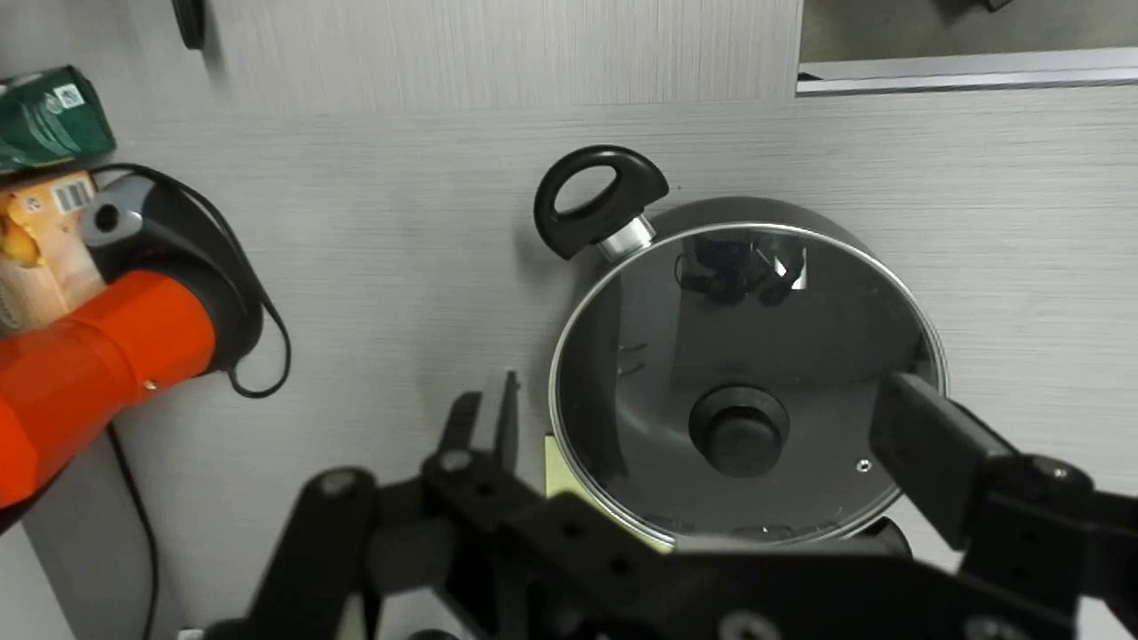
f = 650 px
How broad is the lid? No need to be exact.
approx. 25 centimeters

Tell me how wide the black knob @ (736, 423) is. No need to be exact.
approx. 6 centimeters

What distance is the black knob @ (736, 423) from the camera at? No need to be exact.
approx. 39 centimeters

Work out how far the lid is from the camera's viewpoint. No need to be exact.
approx. 47 centimeters

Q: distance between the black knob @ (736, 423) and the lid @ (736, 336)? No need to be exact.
approx. 10 centimeters

